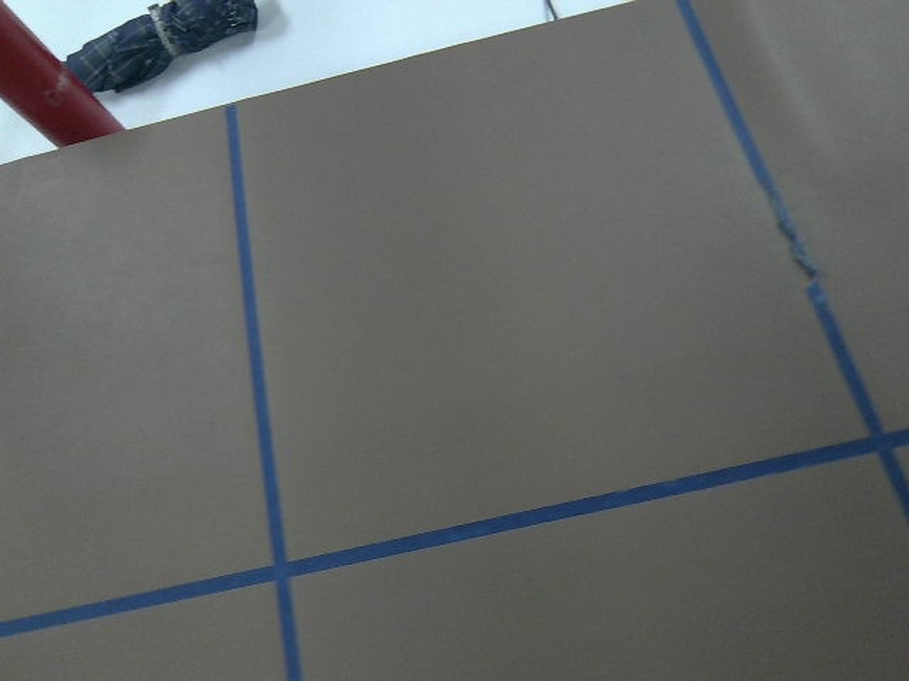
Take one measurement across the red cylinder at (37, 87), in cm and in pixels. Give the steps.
Physical size ≈ 6.0 cm
Opposite edges: (16, 109), (62, 64)
Size in the image = √((62 − 16)² + (109 − 64)²) = 64 px
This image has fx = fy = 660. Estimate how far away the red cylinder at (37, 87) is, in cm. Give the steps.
Depth = focal length × physical size / size in the image = 660 × 6.0 / 64 = 61.9 cm
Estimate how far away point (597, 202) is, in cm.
50.1
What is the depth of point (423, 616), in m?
0.422
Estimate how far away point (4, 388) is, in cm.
52.1
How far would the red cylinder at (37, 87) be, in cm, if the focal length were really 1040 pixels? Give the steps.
Depth = focal length × physical size / size in the image = 1040 × 6.0 / 64 = 97.5 cm
